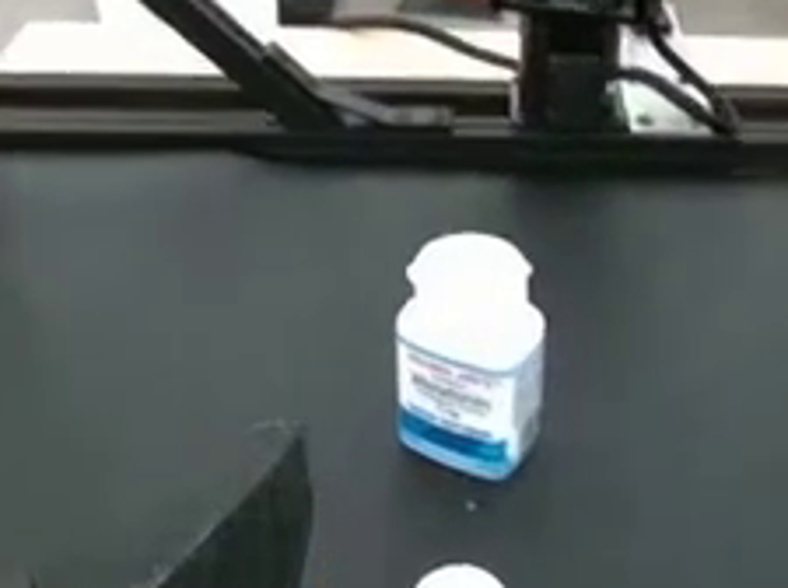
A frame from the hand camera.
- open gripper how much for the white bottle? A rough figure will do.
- Around 5 cm
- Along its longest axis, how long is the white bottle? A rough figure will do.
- Around 9 cm
